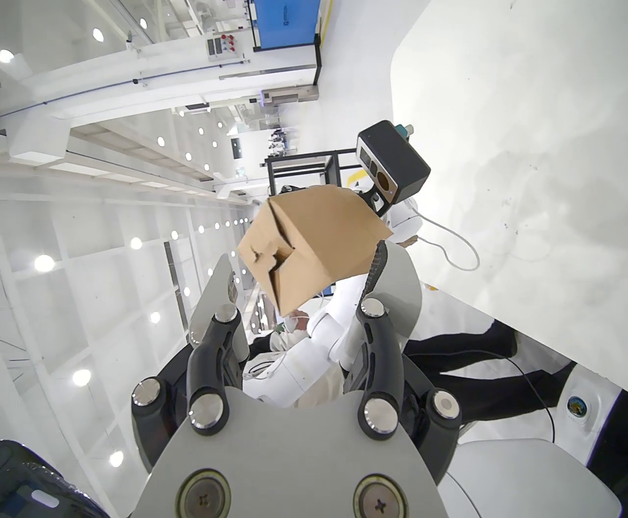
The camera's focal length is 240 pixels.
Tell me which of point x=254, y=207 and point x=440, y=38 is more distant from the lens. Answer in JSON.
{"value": "point x=254, y=207"}
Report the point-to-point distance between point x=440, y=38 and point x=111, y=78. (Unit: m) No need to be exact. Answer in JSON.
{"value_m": 4.3}
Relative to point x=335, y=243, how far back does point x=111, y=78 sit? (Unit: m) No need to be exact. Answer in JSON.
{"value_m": 2.8}
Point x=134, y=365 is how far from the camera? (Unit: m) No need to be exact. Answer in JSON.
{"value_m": 3.9}
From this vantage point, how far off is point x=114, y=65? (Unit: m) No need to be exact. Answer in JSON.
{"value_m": 3.0}
